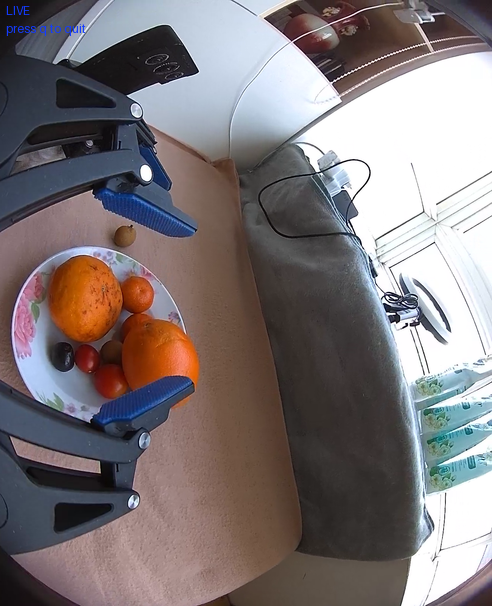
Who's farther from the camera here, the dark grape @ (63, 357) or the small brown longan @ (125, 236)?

the small brown longan

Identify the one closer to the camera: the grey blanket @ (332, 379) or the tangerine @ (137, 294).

the tangerine

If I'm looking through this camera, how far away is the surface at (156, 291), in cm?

24.3 cm

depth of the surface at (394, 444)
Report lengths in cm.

19.6 cm

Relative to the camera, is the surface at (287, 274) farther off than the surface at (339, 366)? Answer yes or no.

yes

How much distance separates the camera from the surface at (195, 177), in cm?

45.4 cm

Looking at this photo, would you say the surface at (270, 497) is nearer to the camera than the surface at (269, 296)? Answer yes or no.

yes

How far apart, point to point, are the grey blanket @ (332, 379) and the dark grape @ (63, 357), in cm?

29.4 cm

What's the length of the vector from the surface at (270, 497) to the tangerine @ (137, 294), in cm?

29.9 cm

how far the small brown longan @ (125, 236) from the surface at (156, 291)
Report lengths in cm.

8.4 cm

